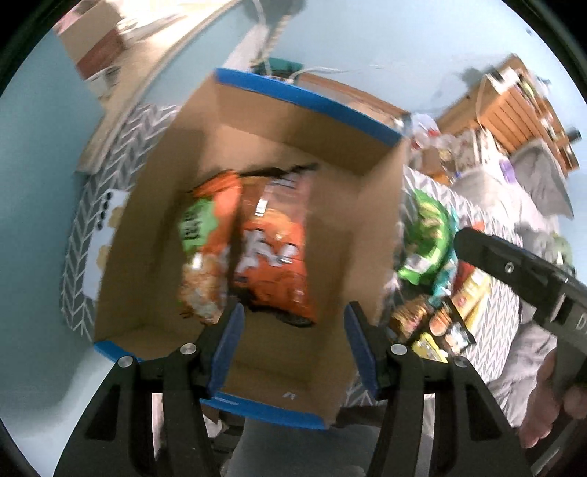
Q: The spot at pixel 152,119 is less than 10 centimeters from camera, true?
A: no
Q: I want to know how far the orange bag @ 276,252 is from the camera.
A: 19.5 centimeters
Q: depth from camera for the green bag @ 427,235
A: 26.7 centimeters
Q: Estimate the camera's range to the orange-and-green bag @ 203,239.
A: 19.9 centimeters
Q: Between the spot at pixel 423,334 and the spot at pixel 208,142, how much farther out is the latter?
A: 3.5 centimeters
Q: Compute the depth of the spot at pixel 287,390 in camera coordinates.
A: 20.7 centimeters
